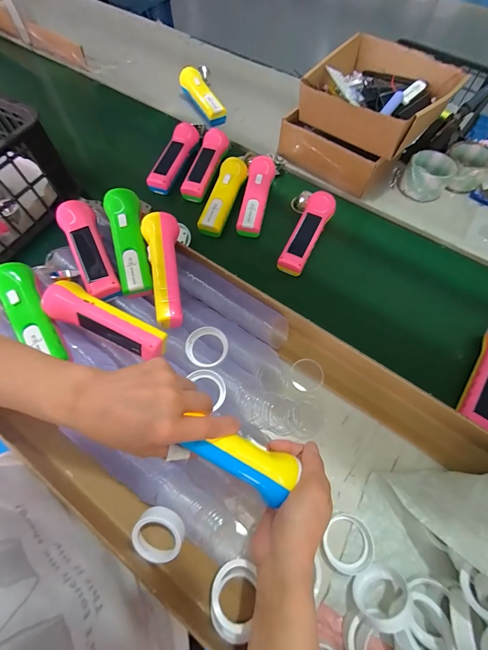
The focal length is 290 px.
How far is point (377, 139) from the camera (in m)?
0.494
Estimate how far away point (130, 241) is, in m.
0.394
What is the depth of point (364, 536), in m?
0.313
